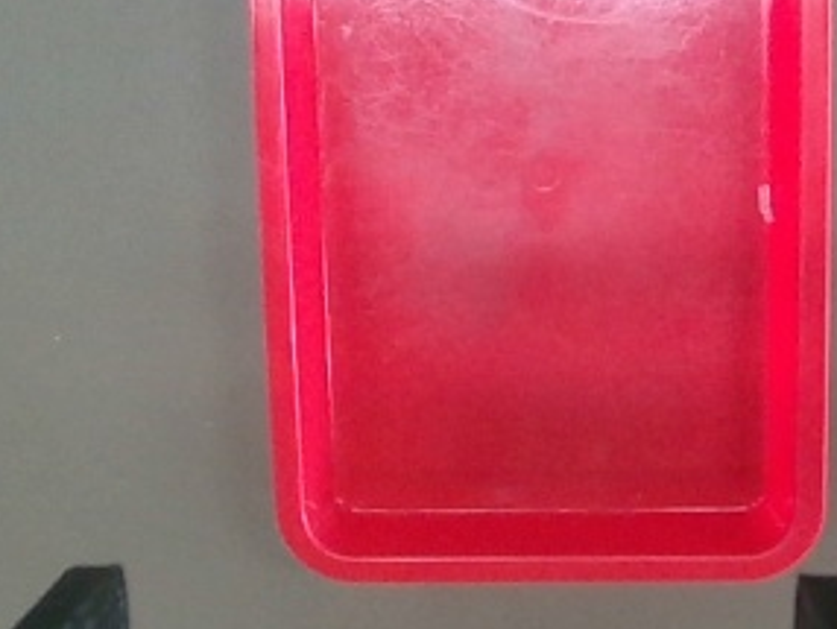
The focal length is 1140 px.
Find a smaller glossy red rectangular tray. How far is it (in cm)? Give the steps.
Location: (545, 89)
Edges: (264, 226), (826, 226)
Size in pixels = 826 - 264 = 562 px
Physical size ≈ 26.2 cm
Distance = focal length * physical size / size in pixels = 1140 * 26.2 / 562 = 53.1 cm
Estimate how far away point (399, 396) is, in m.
0.57
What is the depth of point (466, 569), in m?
0.55
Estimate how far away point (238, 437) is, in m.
0.57
